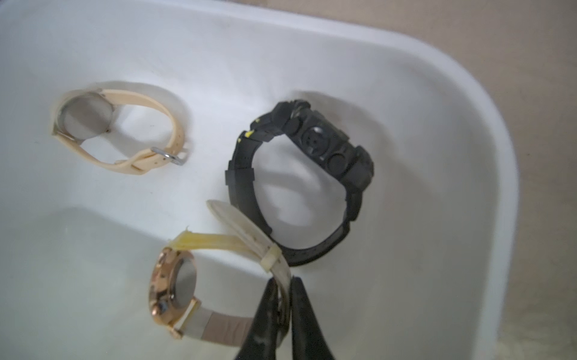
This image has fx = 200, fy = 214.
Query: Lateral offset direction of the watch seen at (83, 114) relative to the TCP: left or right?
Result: Left
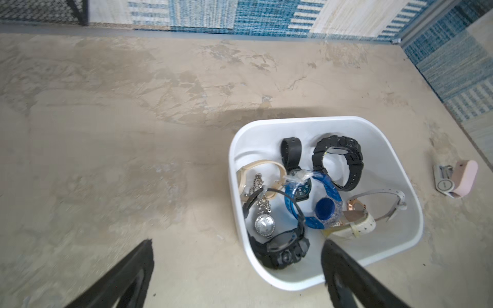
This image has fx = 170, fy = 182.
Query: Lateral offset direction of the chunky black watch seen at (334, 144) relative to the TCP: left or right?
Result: Right
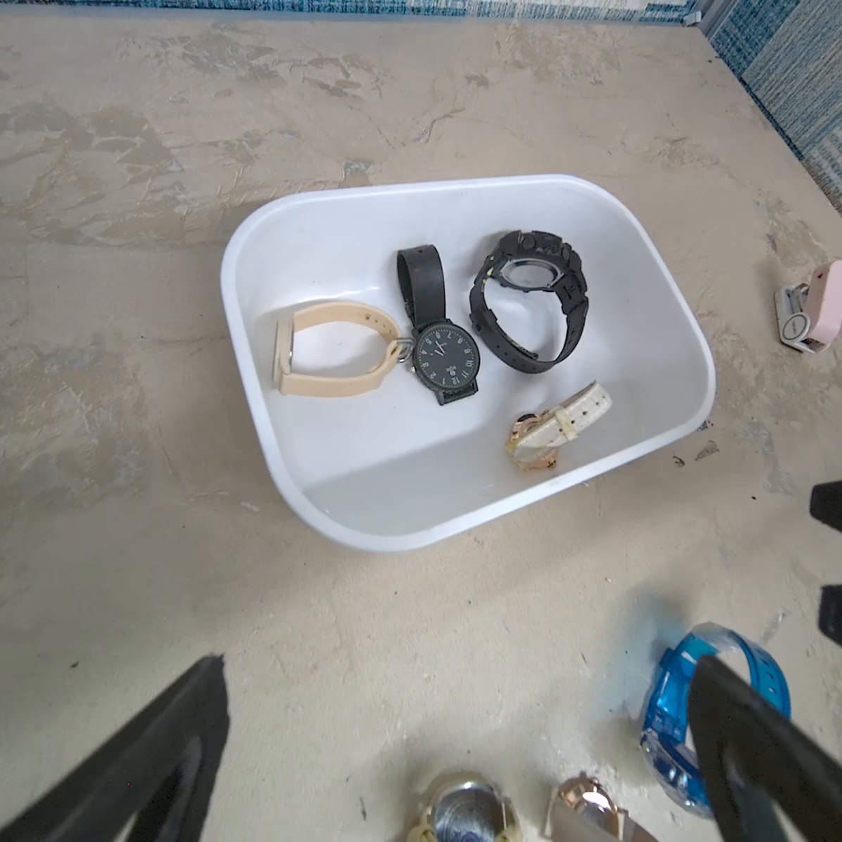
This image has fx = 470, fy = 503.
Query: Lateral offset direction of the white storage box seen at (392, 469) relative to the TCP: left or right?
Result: Left
